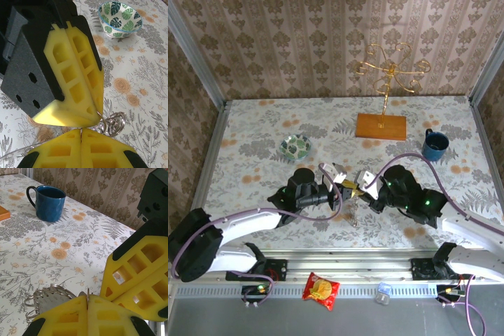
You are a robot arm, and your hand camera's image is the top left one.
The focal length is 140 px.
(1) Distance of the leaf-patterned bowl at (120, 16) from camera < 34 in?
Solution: yes
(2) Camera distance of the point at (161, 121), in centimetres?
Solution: The camera is 29.7 cm from the point at (161, 121).
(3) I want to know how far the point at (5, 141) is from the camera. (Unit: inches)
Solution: Roughly 8.7 in from the viewpoint.
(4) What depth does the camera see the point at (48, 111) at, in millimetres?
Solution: Close to 72 mm.
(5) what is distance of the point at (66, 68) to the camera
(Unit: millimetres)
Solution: Maybe 74 mm.
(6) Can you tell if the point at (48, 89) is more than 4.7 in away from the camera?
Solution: no
